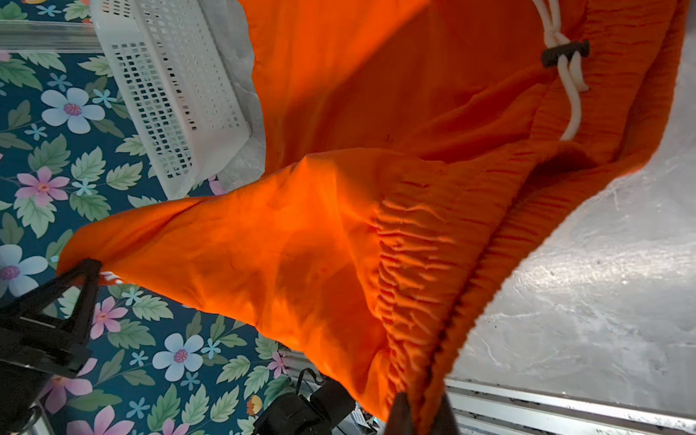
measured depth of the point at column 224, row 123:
57.6 cm
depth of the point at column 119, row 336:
76.4 cm
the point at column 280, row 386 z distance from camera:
87.7 cm
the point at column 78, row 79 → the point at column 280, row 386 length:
75.3 cm
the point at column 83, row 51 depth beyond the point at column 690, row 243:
65.4 cm
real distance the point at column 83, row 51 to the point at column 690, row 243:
104.2 cm
